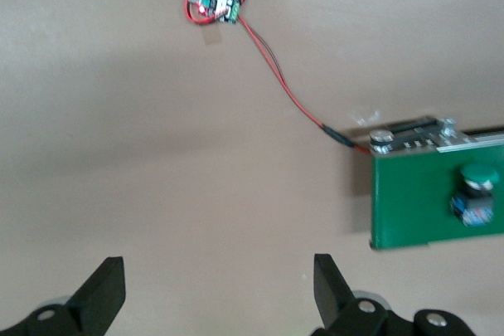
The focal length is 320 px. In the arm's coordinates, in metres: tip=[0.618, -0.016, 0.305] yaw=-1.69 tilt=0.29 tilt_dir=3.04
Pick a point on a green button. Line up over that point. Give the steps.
Green button: pixel (481, 174)
Where the gripper would land: (232, 103)
Offset right in the picture ≈ 0.326 m
Offset up in the picture ≈ -0.082 m
Picture right, in the arm's axes = (cos(yaw), sin(yaw)) = (cos(-1.69), sin(-1.69)) = (-0.119, -0.993)
Picture up, in the arm's axes = (-sin(yaw), cos(yaw)) = (0.993, -0.119)
Move = offset right · picture right + offset up · picture up = 0.326 · (-0.119, -0.993) + (-0.082) · (0.993, -0.119) = (-0.120, -0.314) m
Target = tip + move = (0.618, -0.016) + (-0.120, -0.314) = (0.498, -0.330) m
Length of the move = √((-0.120)² + (-0.314)²) = 0.336 m
Lined up to begin with (within 0.02 m)? 0.336 ≥ 0.02, so no
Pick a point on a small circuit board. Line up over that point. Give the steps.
Small circuit board: pixel (217, 2)
Where the gripper would land: (232, 103)
Offset right in the picture ≈ -0.015 m
Offset up in the picture ≈ 0.131 m
Picture right, in the arm's axes = (cos(yaw), sin(yaw)) = (cos(-1.69), sin(-1.69)) = (-0.119, -0.993)
Picture up, in the arm's axes = (-sin(yaw), cos(yaw)) = (0.993, -0.119)
Move = offset right · picture right + offset up · picture up = -0.015 · (-0.119, -0.993) + 0.131 · (0.993, -0.119) = (0.132, -0.001) m
Target = tip + move = (0.618, -0.016) + (0.132, -0.001) = (0.750, -0.017) m
Length of the move = √(0.132² + (-0.001)²) = 0.132 m
Lined up to begin with (within 0.02 m)? 0.132 ≥ 0.02, so no
